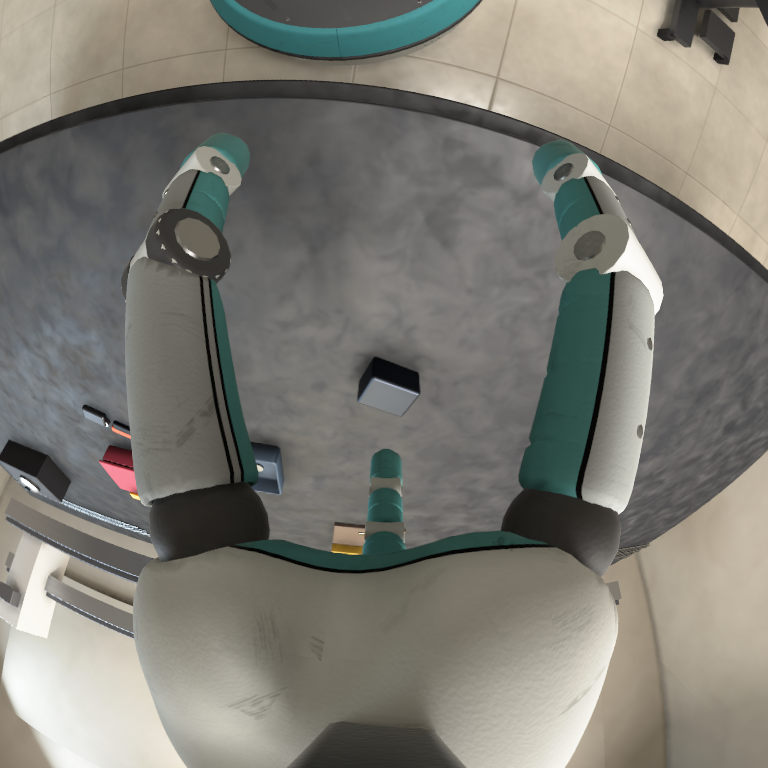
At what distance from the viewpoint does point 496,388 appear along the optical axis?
0.347 meters

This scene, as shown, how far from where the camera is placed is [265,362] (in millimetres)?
329

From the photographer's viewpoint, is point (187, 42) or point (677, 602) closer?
point (187, 42)

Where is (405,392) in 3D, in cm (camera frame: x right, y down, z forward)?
(1.9, 0.7, 31.0)

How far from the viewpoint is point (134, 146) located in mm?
175

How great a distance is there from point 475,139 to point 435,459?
1.181ft

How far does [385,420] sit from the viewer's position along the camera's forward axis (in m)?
0.386

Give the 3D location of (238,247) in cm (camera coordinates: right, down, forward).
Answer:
(-11.3, -10.6, 24.4)

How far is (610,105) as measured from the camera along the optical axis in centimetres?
60.8

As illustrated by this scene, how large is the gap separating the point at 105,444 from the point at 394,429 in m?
0.494

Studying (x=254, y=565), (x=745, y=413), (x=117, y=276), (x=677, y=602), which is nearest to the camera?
(x=254, y=565)

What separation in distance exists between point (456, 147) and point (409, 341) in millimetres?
167

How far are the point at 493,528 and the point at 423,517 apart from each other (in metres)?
0.156

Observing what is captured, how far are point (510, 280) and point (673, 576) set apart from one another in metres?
2.420

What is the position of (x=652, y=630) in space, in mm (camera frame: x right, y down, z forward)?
(1728, 1586, 1395)

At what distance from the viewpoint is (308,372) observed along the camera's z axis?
13.28 inches

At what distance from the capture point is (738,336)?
27.3 cm

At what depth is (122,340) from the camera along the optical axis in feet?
1.012

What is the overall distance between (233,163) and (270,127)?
0.502ft

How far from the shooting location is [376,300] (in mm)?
279

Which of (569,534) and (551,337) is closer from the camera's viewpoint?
(569,534)

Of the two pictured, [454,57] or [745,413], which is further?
[454,57]

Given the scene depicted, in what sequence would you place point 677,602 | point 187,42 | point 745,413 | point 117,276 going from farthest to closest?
point 677,602 → point 187,42 → point 745,413 → point 117,276
